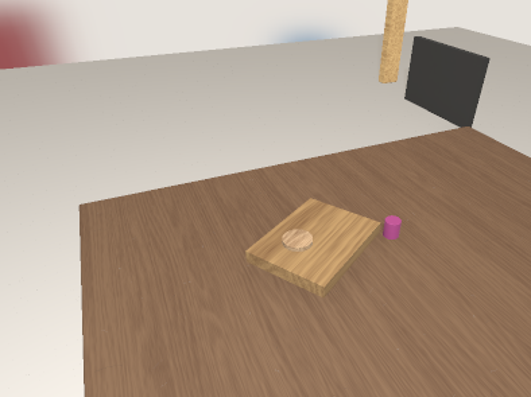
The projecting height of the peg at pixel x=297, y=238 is 0.008 m.
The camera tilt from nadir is 58°.
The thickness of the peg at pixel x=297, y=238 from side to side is 0.049 m.
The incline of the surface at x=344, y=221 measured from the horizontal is 0°.
